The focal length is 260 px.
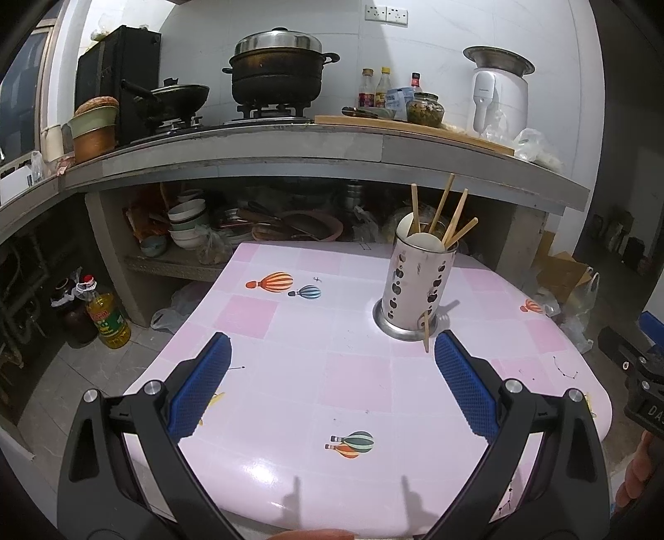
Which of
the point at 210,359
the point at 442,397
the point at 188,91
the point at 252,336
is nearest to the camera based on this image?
the point at 210,359

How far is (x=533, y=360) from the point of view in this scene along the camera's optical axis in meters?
0.34

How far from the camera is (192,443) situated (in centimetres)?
22.3

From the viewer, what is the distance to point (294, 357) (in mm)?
367

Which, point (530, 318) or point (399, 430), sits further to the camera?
point (530, 318)

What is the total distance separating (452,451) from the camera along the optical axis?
23.3 centimetres

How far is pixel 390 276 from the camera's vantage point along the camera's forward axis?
0.40m

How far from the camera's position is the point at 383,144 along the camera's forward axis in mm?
455

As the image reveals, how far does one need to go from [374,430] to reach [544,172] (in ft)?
2.11

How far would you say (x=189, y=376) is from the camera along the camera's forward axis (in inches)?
2.95

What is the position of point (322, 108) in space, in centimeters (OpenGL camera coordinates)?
(-4.8, 63.8, -90.9)

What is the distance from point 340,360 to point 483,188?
0.49m

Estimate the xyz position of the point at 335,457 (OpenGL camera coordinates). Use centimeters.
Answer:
(0.1, -22.4, -23.5)

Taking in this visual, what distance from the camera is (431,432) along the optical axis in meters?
0.26

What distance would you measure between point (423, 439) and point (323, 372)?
0.17 metres

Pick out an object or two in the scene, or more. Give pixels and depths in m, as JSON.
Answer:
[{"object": "pink tiled table", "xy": [357, 374], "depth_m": 0.348}, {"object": "perforated steel utensil holder", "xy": [418, 286], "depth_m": 0.363}]

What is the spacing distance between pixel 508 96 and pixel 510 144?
10.36 inches
